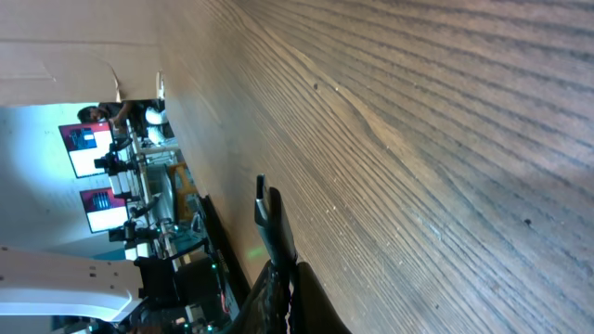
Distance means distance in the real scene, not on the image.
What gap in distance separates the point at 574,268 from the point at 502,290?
3.1 cm

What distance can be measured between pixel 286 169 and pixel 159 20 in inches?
24.14

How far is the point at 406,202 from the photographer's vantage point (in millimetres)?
167

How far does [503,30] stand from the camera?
11.2 centimetres

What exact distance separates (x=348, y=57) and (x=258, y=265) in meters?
0.309

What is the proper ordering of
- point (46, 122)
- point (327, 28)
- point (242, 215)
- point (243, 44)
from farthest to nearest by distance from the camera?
point (46, 122) → point (242, 215) → point (243, 44) → point (327, 28)

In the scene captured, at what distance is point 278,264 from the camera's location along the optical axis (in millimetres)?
85

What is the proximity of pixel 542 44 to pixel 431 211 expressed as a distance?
0.084 m

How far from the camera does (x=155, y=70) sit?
30.83 inches

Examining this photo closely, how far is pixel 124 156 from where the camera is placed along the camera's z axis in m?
2.859

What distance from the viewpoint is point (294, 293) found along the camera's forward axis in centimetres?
7.4

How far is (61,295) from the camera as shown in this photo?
1.112 feet

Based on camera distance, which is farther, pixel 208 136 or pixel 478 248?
pixel 208 136

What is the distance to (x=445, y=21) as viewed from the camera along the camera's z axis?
0.129 meters

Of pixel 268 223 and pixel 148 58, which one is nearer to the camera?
pixel 268 223

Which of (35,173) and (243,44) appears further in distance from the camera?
(35,173)

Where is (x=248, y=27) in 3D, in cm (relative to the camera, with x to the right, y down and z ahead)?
(-4.5, -13.6, 29.6)

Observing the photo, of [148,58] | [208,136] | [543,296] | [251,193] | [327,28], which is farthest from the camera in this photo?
[148,58]

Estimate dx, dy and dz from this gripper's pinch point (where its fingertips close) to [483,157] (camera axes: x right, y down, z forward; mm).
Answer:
(80, -38, 32)

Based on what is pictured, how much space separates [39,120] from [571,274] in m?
3.824

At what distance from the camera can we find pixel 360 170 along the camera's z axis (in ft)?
0.638

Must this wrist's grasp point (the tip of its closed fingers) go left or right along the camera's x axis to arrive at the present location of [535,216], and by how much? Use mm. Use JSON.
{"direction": "right", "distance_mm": 92}

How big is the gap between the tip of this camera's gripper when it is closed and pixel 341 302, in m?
0.172

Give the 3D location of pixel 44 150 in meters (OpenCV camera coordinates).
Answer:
(-2.504, -0.149, 2.983)

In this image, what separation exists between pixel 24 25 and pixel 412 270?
0.845 meters

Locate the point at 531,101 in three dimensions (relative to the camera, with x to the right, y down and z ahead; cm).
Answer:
(8.6, -2.3, 10.8)

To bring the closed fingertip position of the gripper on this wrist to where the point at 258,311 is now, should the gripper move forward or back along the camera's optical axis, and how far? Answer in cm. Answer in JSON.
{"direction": "back", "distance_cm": 3.2}
